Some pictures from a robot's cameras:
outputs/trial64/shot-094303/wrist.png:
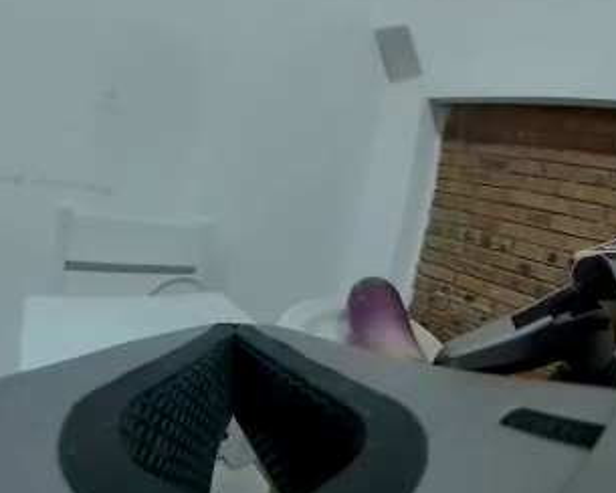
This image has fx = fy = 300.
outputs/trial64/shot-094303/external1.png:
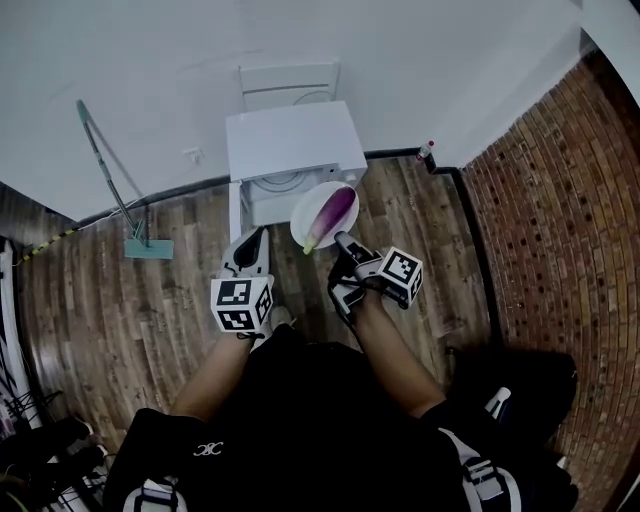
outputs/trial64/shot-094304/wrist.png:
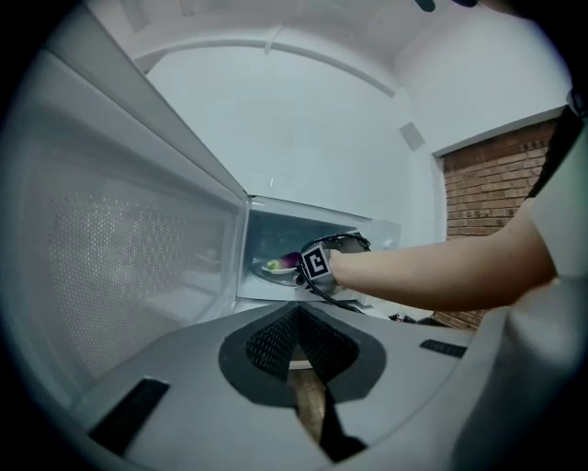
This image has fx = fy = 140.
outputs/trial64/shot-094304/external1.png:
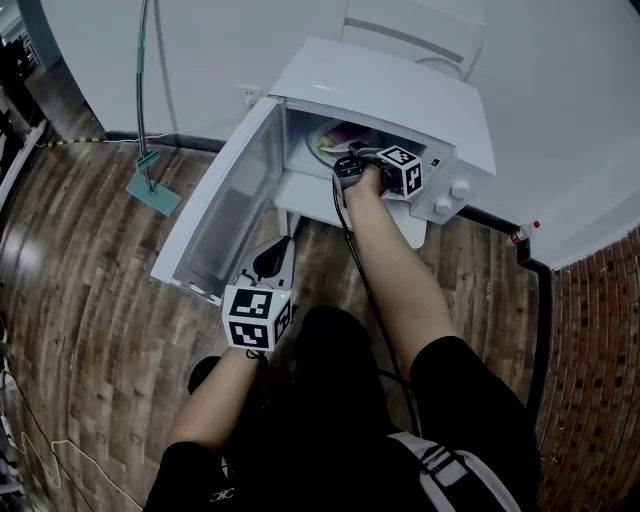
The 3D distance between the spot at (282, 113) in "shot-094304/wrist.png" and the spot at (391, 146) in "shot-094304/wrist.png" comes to 818 mm.
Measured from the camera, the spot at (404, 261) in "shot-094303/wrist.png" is 1321 mm away.
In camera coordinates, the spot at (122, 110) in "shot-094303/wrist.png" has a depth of 507 mm.
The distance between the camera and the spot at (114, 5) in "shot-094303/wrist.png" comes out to 411 mm.
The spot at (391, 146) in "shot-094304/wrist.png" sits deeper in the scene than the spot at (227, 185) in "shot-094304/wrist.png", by 641 mm.
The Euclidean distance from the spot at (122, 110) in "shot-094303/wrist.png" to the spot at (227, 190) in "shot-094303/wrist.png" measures 333 mm.
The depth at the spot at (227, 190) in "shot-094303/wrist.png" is 756 mm.
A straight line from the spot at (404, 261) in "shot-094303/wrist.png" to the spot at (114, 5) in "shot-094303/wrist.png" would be 1325 mm long.
